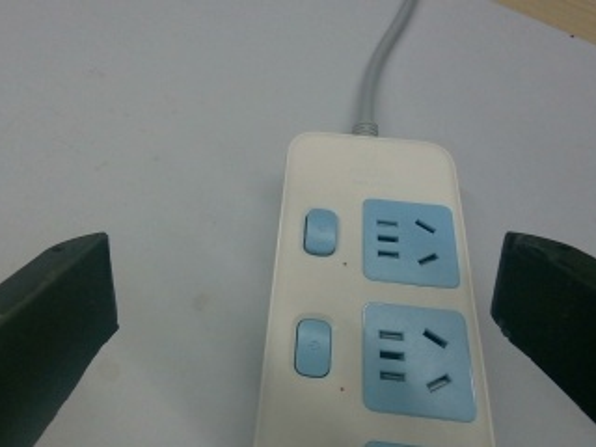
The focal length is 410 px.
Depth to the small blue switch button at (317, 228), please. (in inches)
Approx. 6 in.
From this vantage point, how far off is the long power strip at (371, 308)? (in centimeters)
Approx. 14 cm.
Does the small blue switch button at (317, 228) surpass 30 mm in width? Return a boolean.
False
